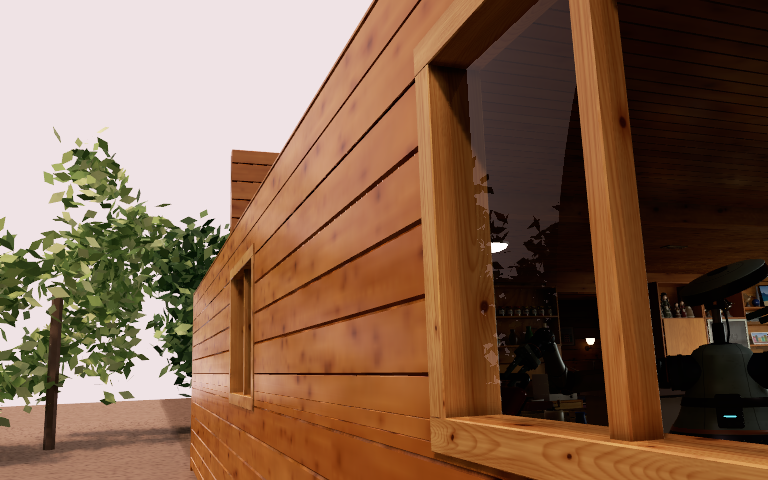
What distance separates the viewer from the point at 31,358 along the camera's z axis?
12.76 meters

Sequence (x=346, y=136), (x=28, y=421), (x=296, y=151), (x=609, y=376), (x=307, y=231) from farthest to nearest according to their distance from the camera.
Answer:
(x=28, y=421) > (x=296, y=151) > (x=307, y=231) > (x=346, y=136) > (x=609, y=376)

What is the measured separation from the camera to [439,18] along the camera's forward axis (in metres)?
1.53

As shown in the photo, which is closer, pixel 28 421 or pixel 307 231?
pixel 307 231

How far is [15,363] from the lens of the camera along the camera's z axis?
38.882 feet

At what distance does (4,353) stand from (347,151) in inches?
507.12

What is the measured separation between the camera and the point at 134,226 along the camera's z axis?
44.865ft

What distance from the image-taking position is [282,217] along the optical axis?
131.31 inches

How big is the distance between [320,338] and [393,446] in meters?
0.84

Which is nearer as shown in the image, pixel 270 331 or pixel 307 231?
pixel 307 231

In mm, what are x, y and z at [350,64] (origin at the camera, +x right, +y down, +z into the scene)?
(-115, -601, 2259)

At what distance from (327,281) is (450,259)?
1.01 m

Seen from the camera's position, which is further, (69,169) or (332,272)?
(69,169)

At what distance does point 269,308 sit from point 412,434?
209.5cm

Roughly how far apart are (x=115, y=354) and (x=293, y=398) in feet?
41.96

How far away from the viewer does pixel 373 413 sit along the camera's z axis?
6.295 feet

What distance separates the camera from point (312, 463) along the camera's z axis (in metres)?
2.59

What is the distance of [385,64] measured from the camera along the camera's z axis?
6.283ft

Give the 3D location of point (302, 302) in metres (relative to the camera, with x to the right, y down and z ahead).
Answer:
(-0.352, 0.270, 2.844)

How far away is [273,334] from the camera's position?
347.0 cm

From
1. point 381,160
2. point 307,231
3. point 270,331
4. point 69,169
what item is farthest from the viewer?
point 69,169

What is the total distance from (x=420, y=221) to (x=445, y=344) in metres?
0.33

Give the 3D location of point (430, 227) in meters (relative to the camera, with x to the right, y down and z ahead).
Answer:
(0.109, -0.029, 1.546)
